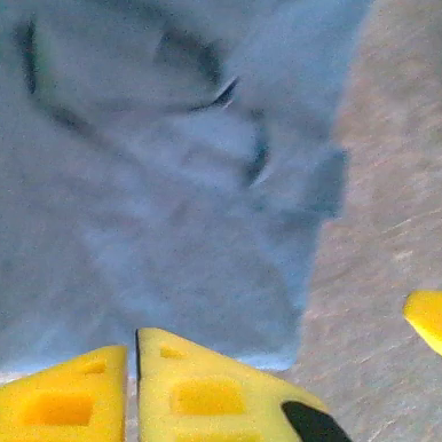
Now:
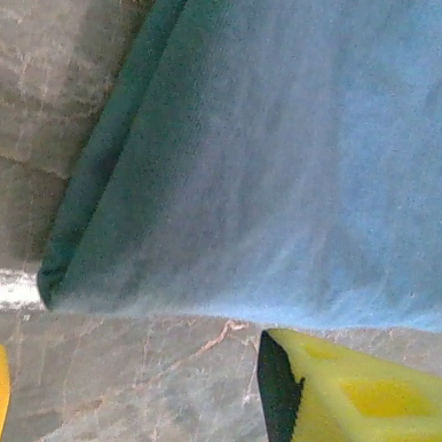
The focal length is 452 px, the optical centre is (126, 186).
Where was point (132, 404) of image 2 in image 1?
hidden
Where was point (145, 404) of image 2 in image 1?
hidden
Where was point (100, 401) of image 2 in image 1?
out of view
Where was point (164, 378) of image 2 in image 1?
hidden
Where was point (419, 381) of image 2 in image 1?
on the gripper
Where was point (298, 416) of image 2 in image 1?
on the gripper
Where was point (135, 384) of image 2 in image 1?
hidden
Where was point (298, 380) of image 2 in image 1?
on the gripper
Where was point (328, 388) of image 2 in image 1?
on the gripper
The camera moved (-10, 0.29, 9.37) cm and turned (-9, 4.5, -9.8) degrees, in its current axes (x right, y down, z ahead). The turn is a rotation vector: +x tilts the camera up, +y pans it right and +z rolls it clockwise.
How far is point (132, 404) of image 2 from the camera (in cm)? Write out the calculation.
Same point in image 1: hidden, so can't triangulate
Estimated depth ≈ 15.6 cm
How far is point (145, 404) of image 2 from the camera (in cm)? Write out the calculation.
Same point in image 1: hidden, so can't triangulate
Estimated depth ≈ 16.0 cm
